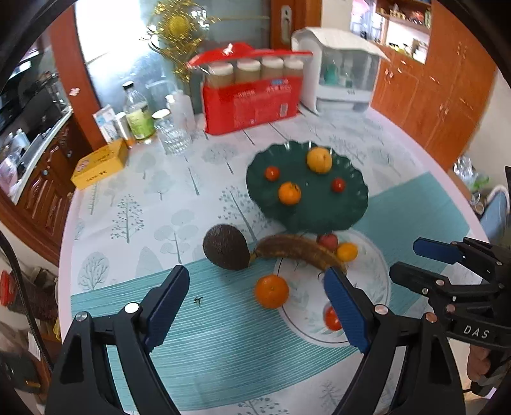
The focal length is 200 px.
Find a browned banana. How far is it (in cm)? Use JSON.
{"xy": [293, 247], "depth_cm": 27.7}
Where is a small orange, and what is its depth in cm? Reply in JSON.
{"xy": [272, 290], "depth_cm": 23.9}
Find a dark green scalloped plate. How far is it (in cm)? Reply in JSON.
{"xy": [322, 211], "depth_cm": 34.3}
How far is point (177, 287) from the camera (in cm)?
9.5
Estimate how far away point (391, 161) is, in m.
0.438
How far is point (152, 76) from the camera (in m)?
0.437
